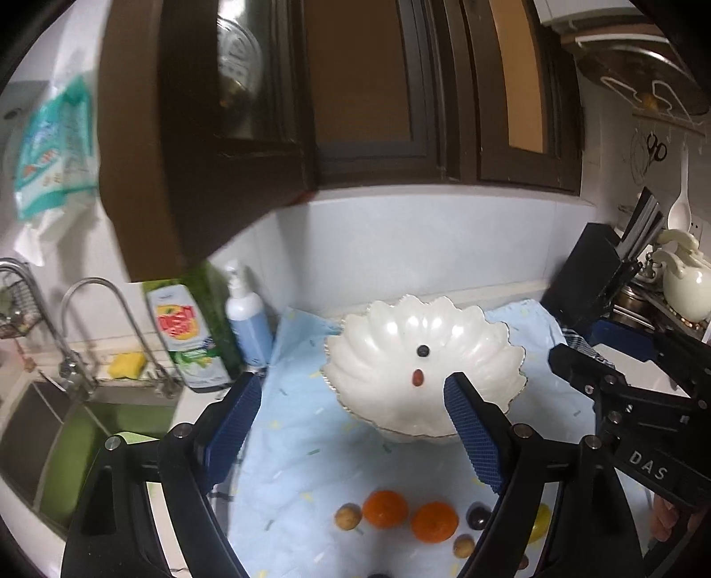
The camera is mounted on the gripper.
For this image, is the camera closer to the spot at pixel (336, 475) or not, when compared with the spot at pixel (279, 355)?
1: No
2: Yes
2: Yes
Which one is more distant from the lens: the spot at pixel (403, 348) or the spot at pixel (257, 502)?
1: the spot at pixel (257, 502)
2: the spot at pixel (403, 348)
2: the spot at pixel (403, 348)
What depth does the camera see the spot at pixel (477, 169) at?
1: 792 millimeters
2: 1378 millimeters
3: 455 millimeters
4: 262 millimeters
3: 455 millimeters
